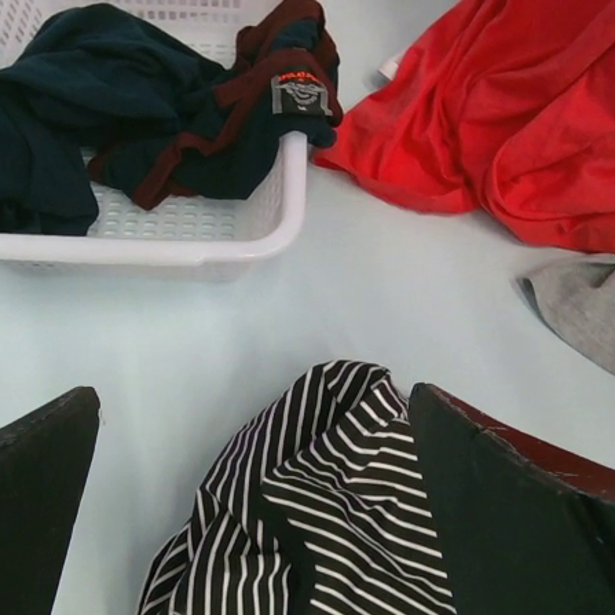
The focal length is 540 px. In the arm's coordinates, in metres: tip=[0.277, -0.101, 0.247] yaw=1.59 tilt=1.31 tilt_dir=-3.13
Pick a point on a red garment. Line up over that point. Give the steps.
Red garment: pixel (501, 123)
Spot straight below the gripper: (248, 492)
Offset right in the picture ≈ 0.211 m
Offset up in the picture ≈ 0.298 m
Picture right, in the arm's axes = (cos(yaw), sin(yaw)) = (cos(1.59), sin(1.59)) = (-0.019, 1.000)
Picture up, in the arm's axes = (-sin(yaw), cos(yaw)) = (-1.000, -0.019)
Move = offset right · picture right + offset up · picture up = 0.211 · (-0.019, 1.000) + 0.298 · (-1.000, -0.019) = (-0.302, 0.205) m
New position = tip + move = (0.277, -0.101) + (-0.302, 0.205) = (-0.025, 0.104) m
Length of the move = √((-0.302)² + 0.205²) = 0.365 m
Already lined up (within 0.02 m)? 0.365 ≥ 0.02, so no
